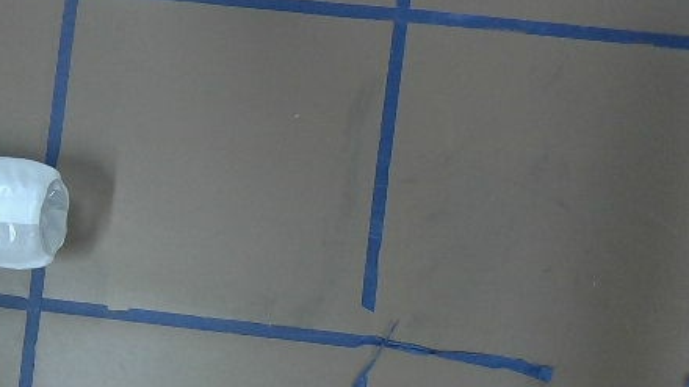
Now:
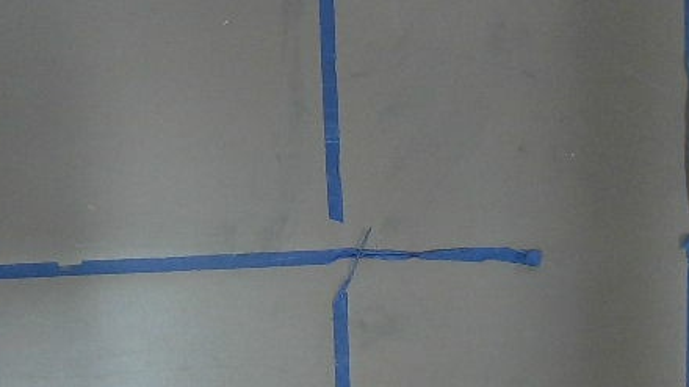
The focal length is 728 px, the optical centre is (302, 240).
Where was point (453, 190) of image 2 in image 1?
[479, 298]
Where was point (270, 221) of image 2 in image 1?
[306, 300]
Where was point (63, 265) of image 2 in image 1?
[111, 309]
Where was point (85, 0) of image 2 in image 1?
[175, 77]
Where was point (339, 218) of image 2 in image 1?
[370, 307]
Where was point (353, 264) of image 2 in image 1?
[376, 351]
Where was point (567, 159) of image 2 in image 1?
[588, 287]
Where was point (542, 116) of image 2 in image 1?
[570, 244]
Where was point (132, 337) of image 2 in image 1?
[162, 386]
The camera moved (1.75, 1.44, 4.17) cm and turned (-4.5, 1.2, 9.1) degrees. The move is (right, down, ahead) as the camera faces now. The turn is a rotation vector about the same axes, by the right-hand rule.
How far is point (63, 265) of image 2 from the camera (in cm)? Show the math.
Match in image 1: (111, 309)
Lens distortion: small
With the camera's turn undone = (111, 309) rotated by (4.5, -1.2, -9.1) degrees = (105, 283)
Parallax in x = 105 - 63 = 42 px
Pixels from centre = 105 - 302 = -197 px
Depth = (focal length * move right - pixels from centre * move ahead) / parallax = (728 * 1.75 - (-197) * 4.17) / 42 = (1274 - (-821.49)) / 42 = 2095.49 / 42 = 49.9 cm
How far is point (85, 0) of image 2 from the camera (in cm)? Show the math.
Match in image 1: (175, 77)
Lens distortion: small
With the camera's turn undone = (175, 77) rotated by (4.5, -1.2, -9.1) degrees = (127, 39)
Parallax in x = 127 - 85 = 42 px
Pixels from centre = 127 - 302 = -175 px
Depth = (focal length * move right - pixels from centre * move ahead) / parallax = (728 * 1.75 - (-175) * 4.17) / 42 = (1274 - (-729.75)) / 42 = 2003.75 / 42 = 47.7 cm
